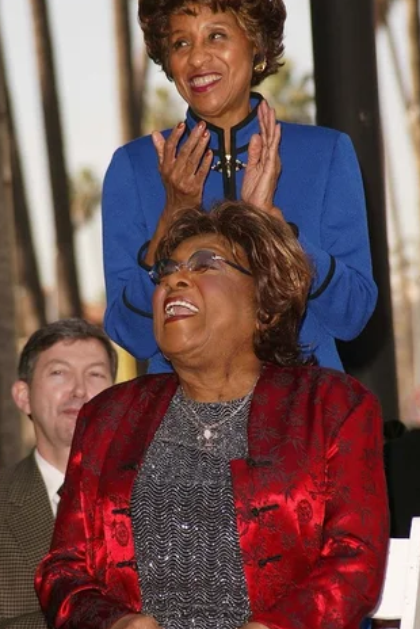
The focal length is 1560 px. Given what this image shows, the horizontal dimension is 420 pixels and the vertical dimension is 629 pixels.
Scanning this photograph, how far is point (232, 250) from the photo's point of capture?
431 centimetres

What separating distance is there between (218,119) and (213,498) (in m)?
1.24

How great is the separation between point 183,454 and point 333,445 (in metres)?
0.41

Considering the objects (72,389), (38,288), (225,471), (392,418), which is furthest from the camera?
(38,288)

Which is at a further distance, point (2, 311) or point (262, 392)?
point (2, 311)

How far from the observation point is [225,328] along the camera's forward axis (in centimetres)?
424

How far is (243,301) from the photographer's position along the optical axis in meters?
4.29

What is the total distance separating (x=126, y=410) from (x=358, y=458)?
0.71m

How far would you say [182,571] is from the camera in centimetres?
402

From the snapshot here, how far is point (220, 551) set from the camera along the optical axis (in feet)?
13.2

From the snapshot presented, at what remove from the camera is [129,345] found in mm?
4702

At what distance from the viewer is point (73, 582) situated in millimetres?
4116

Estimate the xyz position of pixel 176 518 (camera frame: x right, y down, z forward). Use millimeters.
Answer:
(-86, 528, 4047)

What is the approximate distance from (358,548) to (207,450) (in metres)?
0.50

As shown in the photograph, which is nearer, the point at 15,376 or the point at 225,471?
the point at 225,471

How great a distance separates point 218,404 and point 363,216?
801 millimetres

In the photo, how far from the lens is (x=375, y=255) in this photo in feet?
24.1

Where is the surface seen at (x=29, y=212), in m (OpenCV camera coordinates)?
(-2.62, -1.48, 22.59)

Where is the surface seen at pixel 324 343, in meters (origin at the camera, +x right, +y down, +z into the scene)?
(0.34, 0.09, 4.67)

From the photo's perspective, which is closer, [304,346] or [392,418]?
[304,346]

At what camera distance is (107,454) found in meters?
4.25

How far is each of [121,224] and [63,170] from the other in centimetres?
1761

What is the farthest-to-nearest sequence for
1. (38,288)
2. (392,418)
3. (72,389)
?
(38,288) → (392,418) → (72,389)
